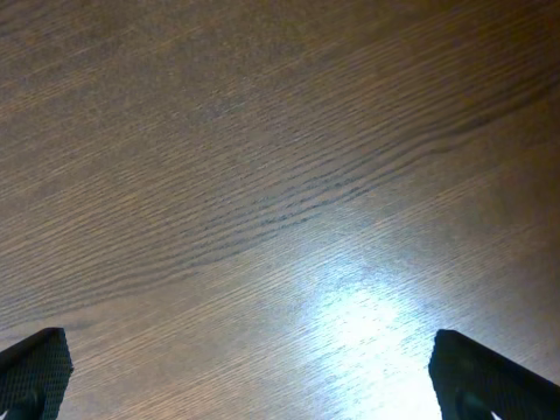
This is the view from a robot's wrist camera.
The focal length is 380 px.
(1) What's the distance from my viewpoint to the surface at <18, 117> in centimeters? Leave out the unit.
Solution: 19.9
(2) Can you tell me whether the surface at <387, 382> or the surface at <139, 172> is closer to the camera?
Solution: surface at <139, 172>
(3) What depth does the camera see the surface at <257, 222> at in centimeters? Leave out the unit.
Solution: 24.6
